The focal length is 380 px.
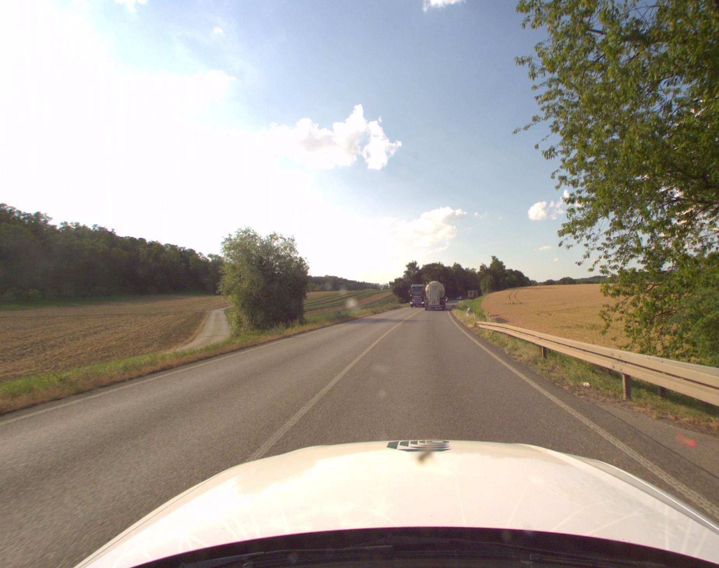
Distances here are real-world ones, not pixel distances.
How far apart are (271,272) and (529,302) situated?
59698mm

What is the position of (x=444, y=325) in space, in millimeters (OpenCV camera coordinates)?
(4991, 2383, 21303)

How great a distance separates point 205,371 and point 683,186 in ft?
37.0

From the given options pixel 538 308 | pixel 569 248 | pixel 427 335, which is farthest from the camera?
pixel 538 308

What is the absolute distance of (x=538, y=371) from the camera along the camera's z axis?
7.57m

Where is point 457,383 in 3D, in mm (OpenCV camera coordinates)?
(1785, 1779, 6639)

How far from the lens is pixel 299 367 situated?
890cm

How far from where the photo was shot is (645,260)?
1018cm

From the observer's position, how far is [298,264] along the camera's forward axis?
3351 centimetres

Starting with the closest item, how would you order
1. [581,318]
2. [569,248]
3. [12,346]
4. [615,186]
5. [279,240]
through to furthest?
[615,186], [569,248], [279,240], [12,346], [581,318]

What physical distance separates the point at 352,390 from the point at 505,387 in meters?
2.65

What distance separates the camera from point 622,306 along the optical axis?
11475 millimetres

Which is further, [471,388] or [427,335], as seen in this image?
[427,335]

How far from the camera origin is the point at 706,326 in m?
5.86

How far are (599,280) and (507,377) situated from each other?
7.26 meters

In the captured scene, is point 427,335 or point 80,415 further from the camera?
point 427,335

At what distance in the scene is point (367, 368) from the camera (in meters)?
8.42

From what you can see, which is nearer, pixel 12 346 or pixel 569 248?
pixel 569 248

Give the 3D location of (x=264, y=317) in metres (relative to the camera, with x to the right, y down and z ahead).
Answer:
(-7.02, 2.60, 30.34)

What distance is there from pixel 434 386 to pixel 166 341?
35064 mm

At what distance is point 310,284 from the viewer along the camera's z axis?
34.8 m

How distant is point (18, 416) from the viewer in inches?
228

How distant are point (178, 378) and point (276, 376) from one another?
2010mm
